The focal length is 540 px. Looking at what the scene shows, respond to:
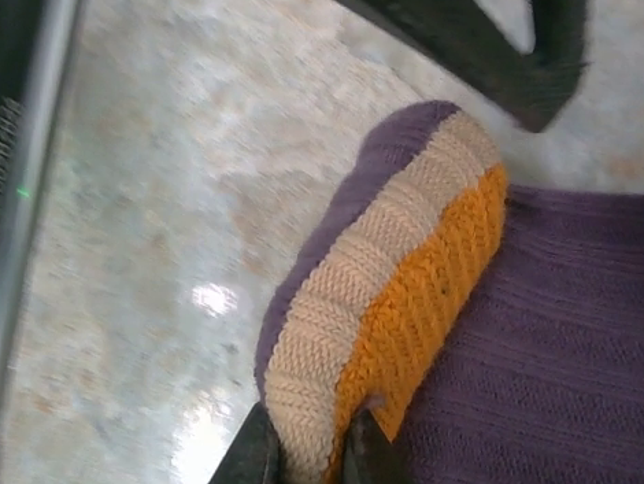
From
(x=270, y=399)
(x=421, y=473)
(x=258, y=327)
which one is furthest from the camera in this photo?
(x=258, y=327)

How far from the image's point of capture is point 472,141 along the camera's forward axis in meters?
0.103

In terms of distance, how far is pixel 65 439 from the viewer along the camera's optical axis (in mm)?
136

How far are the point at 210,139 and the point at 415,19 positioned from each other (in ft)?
0.297

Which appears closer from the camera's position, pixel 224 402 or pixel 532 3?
pixel 532 3

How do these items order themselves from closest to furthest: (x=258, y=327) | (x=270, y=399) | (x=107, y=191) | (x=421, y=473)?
(x=270, y=399), (x=421, y=473), (x=258, y=327), (x=107, y=191)

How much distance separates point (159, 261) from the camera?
0.148 metres

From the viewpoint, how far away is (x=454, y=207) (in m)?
0.099

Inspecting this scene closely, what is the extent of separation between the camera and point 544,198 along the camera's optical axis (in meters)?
0.131

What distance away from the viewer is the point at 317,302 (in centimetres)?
8.8

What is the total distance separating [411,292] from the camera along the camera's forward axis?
0.311ft

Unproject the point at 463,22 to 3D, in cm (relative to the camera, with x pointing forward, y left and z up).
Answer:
(8.6, -2.3, 3.5)

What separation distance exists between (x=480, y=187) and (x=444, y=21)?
1.28 inches

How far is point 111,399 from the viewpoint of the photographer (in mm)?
138

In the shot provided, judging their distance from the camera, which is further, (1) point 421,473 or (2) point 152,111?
(2) point 152,111

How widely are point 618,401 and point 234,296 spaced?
0.090 m

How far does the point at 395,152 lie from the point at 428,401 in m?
0.055

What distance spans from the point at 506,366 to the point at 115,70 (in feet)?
0.484

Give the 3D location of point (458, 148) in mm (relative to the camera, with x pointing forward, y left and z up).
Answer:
(101, -25, 17)

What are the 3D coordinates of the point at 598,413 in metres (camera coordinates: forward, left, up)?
(0.112, -0.056, -0.035)

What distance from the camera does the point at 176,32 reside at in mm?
174

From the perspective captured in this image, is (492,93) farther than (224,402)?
No
